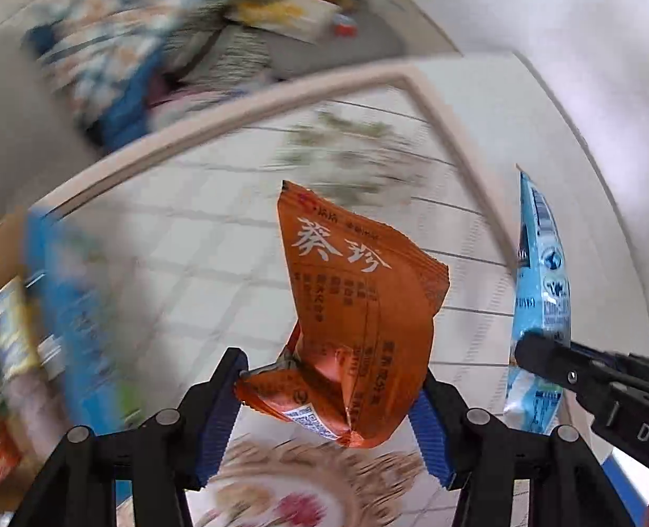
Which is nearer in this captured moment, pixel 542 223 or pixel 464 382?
pixel 542 223

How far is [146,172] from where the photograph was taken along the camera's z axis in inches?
12.21

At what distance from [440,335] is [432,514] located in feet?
0.685

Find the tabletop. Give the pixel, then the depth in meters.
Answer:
[192,253], 0.297 meters

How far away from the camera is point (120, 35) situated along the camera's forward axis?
0.519 metres

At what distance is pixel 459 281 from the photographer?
1.054ft

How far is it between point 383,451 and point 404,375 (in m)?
0.237

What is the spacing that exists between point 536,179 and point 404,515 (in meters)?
0.450

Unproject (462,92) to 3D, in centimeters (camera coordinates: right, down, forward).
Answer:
(19.6, -24.4, 38.5)

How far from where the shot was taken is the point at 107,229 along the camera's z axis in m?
0.292

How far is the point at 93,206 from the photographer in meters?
0.295

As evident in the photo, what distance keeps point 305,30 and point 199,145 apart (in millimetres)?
616

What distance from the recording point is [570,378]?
0.112 metres

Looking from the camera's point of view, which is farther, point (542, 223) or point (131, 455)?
point (542, 223)

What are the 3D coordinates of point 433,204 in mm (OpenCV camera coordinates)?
(120, -65, 337)

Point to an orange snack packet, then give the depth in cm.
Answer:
(350,300), 9.5 cm

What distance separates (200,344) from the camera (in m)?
0.280

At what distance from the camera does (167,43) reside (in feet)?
1.866

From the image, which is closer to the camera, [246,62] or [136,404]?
[136,404]

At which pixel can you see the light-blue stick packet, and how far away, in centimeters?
(542,290), 15.9 centimeters
